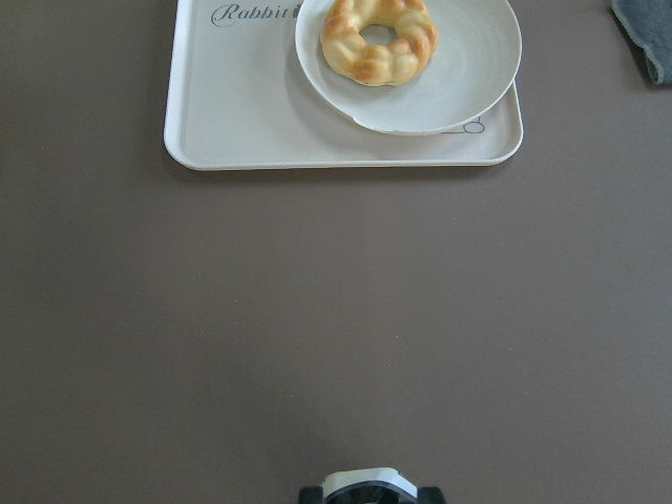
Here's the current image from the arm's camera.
Let me know the depth of the spot at (516,389). 14.2 in
In the actual world, the spot at (391,443) is how far from the spot at (464,468)? 2.1 in
How far are the spot at (521,133) and the spot at (344,92) from each other? 6.2 in
I want to know how far the spot at (614,61) is from the camera. 18.1 in
For this image, determine the depth of the spot at (521,133). 16.5 in
